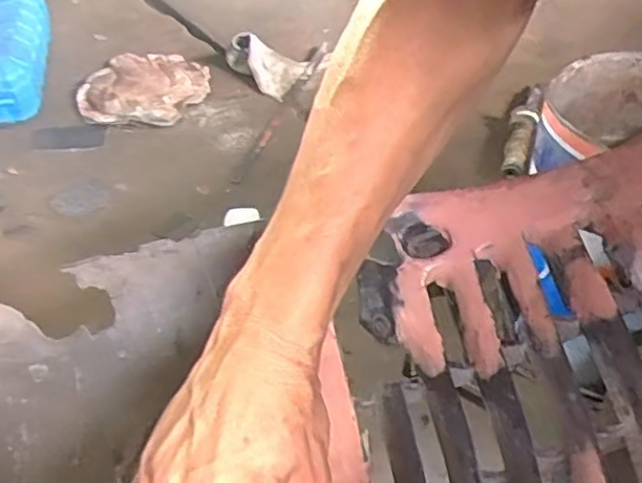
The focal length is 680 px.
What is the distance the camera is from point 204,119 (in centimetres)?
76.7

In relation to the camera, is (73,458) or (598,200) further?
(73,458)

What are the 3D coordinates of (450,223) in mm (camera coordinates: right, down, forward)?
(71, -10, 369)

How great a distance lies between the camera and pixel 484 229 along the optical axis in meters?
0.358

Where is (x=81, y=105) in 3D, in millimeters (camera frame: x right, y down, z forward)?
(-276, -156, 779)

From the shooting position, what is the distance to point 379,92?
0.300m

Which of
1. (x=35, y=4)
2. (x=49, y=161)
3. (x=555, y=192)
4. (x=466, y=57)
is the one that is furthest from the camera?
(x=35, y=4)

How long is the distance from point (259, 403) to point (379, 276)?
0.431 feet

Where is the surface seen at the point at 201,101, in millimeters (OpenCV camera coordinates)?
(-138, -162, 782)

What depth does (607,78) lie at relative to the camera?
48.4cm

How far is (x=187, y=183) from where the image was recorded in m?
0.675

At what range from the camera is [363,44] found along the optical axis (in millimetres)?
302

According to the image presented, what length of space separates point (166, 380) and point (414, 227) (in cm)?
17.6

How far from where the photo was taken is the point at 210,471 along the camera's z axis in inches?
10.40

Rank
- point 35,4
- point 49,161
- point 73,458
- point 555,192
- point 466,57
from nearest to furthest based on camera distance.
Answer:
point 466,57, point 555,192, point 73,458, point 49,161, point 35,4

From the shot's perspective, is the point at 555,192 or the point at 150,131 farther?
the point at 150,131

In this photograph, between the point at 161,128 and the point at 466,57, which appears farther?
the point at 161,128

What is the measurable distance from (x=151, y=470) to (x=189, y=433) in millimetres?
24

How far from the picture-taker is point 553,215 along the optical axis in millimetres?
339

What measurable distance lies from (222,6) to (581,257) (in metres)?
0.783

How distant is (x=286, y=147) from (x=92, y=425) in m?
0.395

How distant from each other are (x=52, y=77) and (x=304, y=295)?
0.658m

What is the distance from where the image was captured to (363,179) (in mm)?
303
